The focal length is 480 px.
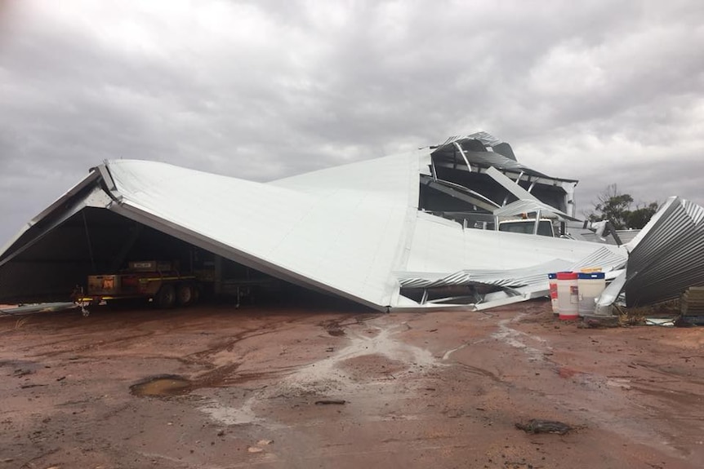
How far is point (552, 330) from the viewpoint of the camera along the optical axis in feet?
27.0

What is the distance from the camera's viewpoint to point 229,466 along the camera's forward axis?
3182mm

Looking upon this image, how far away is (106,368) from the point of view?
245 inches

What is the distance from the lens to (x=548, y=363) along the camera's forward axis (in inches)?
231

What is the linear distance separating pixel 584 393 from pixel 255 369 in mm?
3700

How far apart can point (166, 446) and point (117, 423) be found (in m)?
0.78

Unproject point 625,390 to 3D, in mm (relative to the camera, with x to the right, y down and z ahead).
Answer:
(2617, 1494, 4645)

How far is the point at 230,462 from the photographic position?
3.26 m

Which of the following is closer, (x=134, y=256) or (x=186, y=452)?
(x=186, y=452)

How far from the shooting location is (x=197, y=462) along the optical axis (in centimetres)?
327

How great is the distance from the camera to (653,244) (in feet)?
28.7

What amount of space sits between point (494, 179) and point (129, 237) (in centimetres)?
1696

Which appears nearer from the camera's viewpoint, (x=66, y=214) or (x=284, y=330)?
(x=284, y=330)

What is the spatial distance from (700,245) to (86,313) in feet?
43.4

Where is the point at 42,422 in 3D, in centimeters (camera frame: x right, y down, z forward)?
(-260, 159, 407)

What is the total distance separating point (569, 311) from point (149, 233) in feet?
41.5

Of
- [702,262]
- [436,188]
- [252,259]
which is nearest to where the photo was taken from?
[702,262]

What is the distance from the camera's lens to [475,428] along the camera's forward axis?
373cm

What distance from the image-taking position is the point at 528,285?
12.6m

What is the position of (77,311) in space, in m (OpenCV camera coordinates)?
(-7.47, 2.09, 13.19)

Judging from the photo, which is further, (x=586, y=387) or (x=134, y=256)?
(x=134, y=256)

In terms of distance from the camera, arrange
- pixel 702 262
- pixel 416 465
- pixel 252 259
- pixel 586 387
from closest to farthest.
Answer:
pixel 416 465 → pixel 586 387 → pixel 702 262 → pixel 252 259

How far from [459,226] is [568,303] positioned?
6.42m
